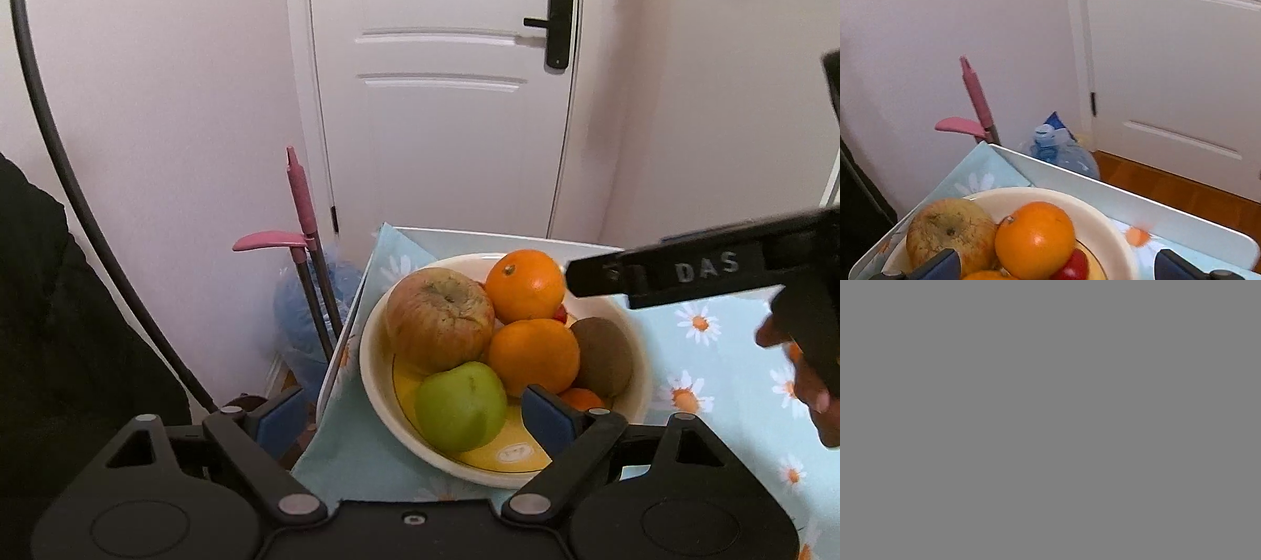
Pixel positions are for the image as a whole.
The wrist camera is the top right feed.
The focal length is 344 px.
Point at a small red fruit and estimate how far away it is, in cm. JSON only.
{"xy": [1071, 269], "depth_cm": 24.0}
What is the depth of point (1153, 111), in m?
1.251
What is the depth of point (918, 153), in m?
0.834
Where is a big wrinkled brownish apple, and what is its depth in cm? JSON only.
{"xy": [949, 232], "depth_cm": 23.3}
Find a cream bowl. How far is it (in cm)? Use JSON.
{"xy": [1124, 253], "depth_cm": 23.8}
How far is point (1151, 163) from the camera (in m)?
1.426
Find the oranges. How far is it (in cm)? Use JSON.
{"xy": [1034, 239], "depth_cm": 21.8}
